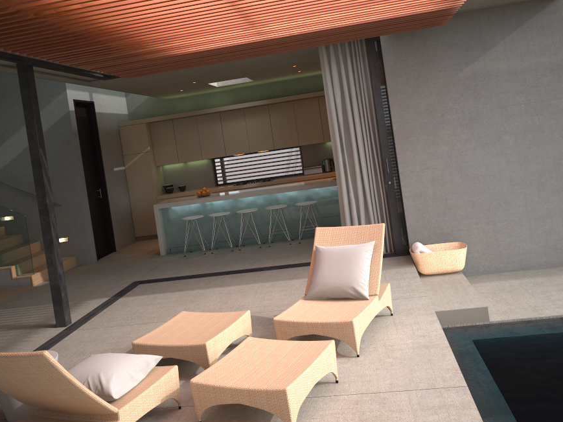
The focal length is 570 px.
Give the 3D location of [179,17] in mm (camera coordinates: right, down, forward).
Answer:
(-801, -1512, 4339)

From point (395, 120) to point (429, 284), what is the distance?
2050 millimetres

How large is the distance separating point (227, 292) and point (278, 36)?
10.2ft

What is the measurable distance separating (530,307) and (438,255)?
1250 mm

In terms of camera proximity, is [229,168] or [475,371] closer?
[475,371]

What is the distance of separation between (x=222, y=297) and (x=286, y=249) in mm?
2425

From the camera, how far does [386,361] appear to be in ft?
14.3

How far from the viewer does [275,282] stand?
282 inches

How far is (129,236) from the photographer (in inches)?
473

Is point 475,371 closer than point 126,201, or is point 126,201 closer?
point 475,371

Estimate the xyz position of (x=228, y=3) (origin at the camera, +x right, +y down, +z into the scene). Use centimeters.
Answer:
(-40, -155, 417)

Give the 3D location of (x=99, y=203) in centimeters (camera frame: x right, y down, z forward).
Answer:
(-354, -14, 1110)

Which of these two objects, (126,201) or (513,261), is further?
(126,201)

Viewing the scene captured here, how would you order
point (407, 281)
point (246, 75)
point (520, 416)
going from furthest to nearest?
point (246, 75) → point (407, 281) → point (520, 416)

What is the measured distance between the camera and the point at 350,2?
4694 mm

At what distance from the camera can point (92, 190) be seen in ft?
35.6

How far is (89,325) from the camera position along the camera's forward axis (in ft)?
21.1

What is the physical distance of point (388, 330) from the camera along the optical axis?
16.4ft

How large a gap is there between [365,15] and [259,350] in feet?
10.5

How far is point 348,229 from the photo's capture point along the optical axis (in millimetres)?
5516

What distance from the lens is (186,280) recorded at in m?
7.99

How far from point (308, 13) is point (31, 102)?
328cm

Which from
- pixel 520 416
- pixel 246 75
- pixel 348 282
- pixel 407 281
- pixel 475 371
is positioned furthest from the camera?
pixel 246 75
